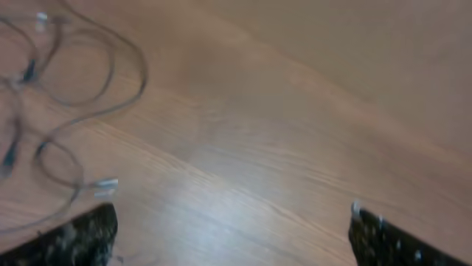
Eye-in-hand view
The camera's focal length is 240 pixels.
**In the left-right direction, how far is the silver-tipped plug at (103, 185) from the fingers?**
left: 22.0 cm

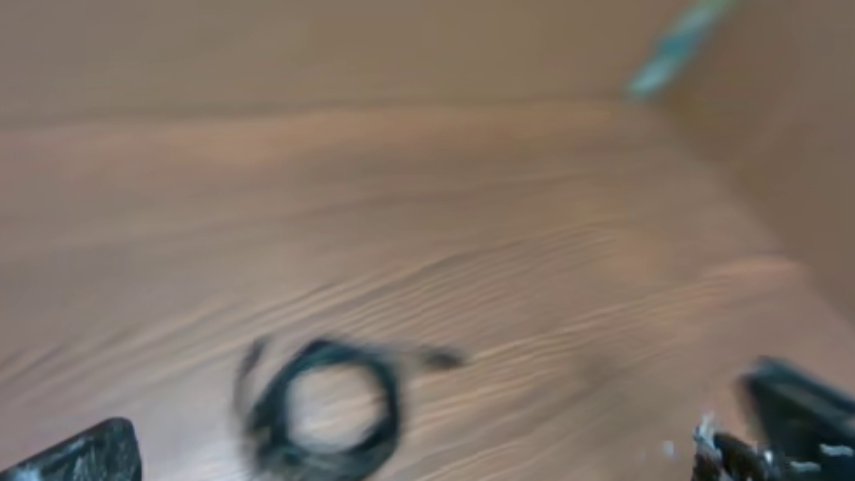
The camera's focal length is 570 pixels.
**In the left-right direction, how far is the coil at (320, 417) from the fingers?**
left: 8.7 cm

